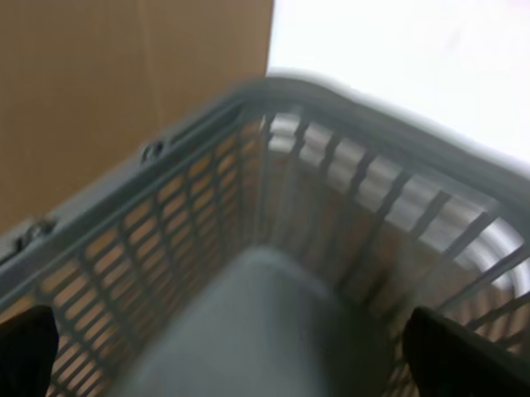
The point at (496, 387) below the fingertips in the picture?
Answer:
Yes.
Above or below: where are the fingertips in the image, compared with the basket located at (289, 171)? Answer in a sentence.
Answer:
In the image, the fingertips are below the basket located at (289, 171).
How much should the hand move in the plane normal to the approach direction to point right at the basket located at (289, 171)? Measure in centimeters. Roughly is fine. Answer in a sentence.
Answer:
The gripper should go 7 centimeters right and 8 centimeters down.
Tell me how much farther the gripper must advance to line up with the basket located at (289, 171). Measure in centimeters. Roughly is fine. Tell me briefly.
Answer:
Approximately 30 centimeters.
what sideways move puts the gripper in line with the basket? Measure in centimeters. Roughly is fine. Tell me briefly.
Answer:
Probably 7 centimeters right.
